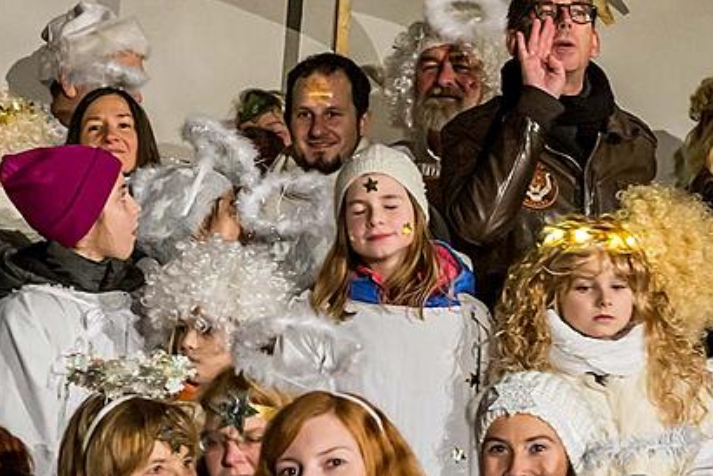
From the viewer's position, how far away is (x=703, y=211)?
6776 millimetres

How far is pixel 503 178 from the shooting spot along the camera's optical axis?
6708 mm

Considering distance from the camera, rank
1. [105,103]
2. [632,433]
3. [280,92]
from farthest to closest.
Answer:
[280,92], [105,103], [632,433]

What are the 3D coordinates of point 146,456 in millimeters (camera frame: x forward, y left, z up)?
(5459, 464, -484)

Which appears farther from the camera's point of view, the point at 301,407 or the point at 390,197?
the point at 390,197

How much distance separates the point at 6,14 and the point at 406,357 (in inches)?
160

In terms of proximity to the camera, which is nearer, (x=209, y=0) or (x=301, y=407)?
(x=301, y=407)

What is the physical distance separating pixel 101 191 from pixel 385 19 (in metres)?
3.28

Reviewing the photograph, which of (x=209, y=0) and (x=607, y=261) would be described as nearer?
(x=607, y=261)

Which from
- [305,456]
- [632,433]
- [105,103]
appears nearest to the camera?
[305,456]

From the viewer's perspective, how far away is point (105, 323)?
260 inches

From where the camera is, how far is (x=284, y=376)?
6234 mm

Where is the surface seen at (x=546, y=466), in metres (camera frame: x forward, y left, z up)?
(5.60, -0.44, -0.52)

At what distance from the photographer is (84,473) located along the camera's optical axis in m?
5.51

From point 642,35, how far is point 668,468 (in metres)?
4.03

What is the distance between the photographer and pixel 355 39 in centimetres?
974

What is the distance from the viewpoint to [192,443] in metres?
5.55

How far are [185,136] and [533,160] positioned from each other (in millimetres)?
1433

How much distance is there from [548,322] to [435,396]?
14.5 inches

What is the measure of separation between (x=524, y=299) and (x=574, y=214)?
26.9 inches

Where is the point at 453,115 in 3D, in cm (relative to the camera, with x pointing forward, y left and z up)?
(785, -31, 39)

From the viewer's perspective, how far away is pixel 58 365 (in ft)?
21.1

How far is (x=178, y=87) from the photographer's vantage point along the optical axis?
387 inches
